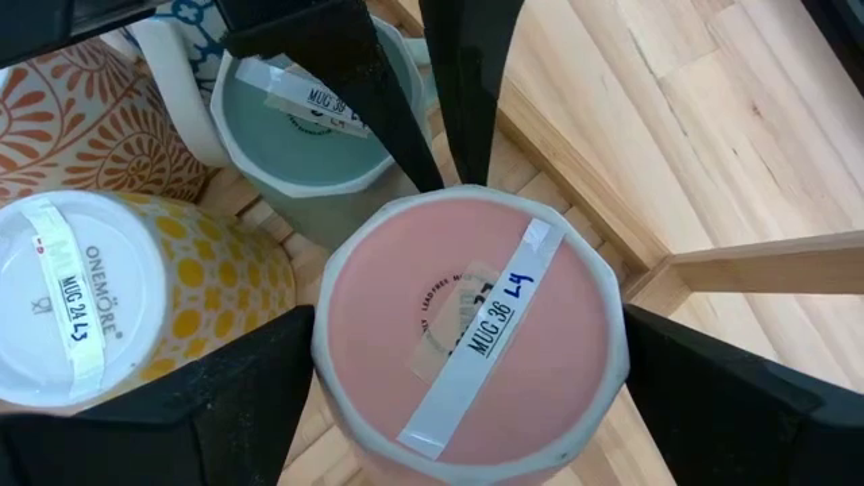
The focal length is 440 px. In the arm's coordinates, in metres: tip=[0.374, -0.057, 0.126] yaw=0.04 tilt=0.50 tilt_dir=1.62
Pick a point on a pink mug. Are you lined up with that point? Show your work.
Pink mug: pixel (470, 331)
Going straight down, the gripper lands at: (471, 321)
Error right in the picture ≈ -0.001 m
Error up in the picture ≈ -0.003 m
Picture right, in the arm's axes = (cos(yaw), sin(yaw)) = (cos(0.04), sin(0.04)) = (0.999, 0.040)
Picture up, in the arm's axes = (-sin(yaw), cos(yaw)) = (-0.040, 0.999)
Move = error right × picture right + error up × picture up = -0.001 × (0.999, 0.040) + (-0.003) × (-0.040, 0.999) = (-0.001, -0.003) m
Goal = tip + move = (0.374, -0.057) + (-0.001, -0.003) = (0.373, -0.060) m
Length of the move = √((-0.001)² + (-0.003)²) = 0.003 m
Lined up (within 0.02 m)? 0.003 < 0.02, so yes
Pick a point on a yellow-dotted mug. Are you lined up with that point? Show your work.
Yellow-dotted mug: pixel (122, 304)
Going straight down, the gripper lands at: (471, 321)
Error right in the picture ≈ -0.104 m
Error up in the picture ≈ 0.003 m
Picture right, in the arm's axes = (cos(yaw), sin(yaw)) = (cos(0.04), sin(0.04)) = (0.999, 0.040)
Picture up, in the arm's axes = (-sin(yaw), cos(yaw)) = (-0.040, 0.999)
Move = error right × picture right + error up × picture up = -0.104 × (0.999, 0.040) + 0.003 × (-0.040, 0.999) = (-0.104, -0.001) m
Goal = tip + move = (0.374, -0.057) + (-0.104, -0.001) = (0.270, -0.058) m
Length of the move = √((-0.104)² + (-0.001)²) = 0.104 m
Lined up (within 0.02 m)? 0.104 ≥ 0.02, so no
